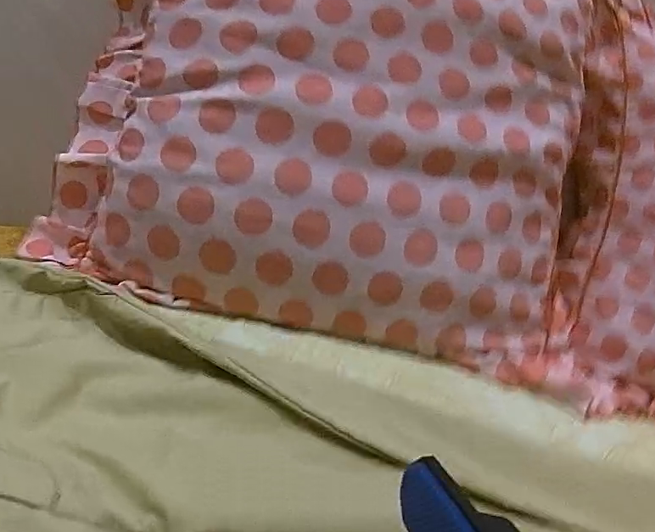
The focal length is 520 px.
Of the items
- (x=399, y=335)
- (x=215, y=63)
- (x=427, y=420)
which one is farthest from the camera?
(x=399, y=335)

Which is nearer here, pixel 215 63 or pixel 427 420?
pixel 427 420

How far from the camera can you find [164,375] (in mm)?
312

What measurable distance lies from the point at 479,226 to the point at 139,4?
35.8 centimetres

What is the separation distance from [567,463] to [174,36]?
0.422 m

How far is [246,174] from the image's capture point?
1.247 ft

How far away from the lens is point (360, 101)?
15.34 inches

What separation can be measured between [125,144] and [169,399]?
20.7 centimetres

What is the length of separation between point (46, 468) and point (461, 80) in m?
0.402

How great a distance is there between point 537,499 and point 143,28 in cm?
48.3

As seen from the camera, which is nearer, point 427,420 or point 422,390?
point 427,420

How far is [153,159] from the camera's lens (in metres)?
0.374

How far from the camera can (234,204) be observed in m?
0.380

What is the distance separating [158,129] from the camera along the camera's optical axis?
375 millimetres

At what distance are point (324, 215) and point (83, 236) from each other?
0.700 ft

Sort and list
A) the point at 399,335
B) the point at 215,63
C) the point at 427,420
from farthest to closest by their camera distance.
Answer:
the point at 399,335, the point at 215,63, the point at 427,420

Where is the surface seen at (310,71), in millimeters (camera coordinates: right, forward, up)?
(-6, 384, 149)

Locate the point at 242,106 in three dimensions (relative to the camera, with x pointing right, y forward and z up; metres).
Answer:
(-0.059, 0.377, 0.121)

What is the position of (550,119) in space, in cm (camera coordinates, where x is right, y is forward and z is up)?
(20.7, 43.0, 13.2)

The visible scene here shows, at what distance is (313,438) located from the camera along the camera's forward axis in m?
0.299

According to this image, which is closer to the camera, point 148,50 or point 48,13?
point 148,50

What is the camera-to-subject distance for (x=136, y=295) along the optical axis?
395 millimetres

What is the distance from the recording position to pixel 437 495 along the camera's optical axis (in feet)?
0.312
